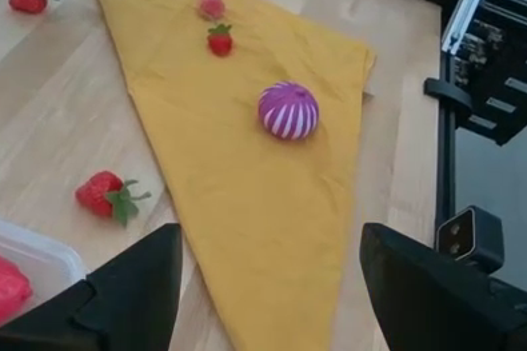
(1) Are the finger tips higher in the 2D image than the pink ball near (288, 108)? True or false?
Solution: False
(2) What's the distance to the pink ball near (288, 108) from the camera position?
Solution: About 0.38 m
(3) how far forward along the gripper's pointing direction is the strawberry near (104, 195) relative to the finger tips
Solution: About 0.18 m
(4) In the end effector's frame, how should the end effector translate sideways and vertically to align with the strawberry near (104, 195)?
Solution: Left: 0.10 m, down: 0.07 m
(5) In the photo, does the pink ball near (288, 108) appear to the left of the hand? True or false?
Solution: False
